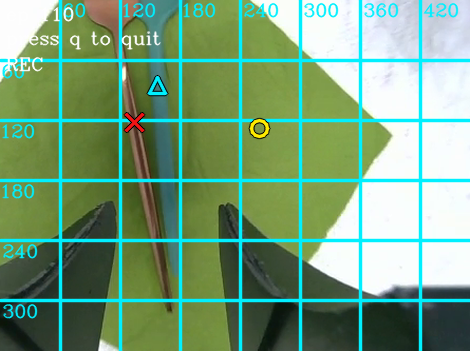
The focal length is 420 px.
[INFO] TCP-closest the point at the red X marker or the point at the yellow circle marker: the point at the red X marker
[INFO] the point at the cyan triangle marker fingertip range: 8.5 centimeters
